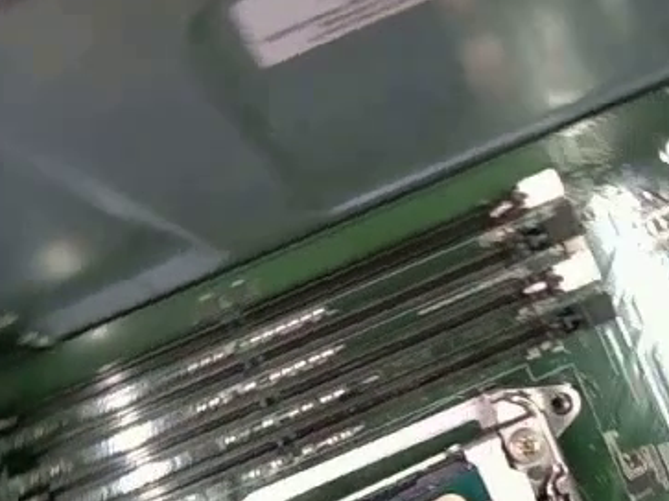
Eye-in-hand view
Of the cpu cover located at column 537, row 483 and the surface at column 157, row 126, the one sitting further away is the cpu cover located at column 537, row 483.
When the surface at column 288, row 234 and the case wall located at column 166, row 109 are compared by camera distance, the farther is the surface at column 288, row 234.
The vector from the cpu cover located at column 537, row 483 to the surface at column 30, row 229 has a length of 5 inches.
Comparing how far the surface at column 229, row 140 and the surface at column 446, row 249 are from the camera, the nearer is the surface at column 229, row 140.
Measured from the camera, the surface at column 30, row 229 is 4 inches away.
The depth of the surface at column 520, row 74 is 5 inches.
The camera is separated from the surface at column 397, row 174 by 7 inches.
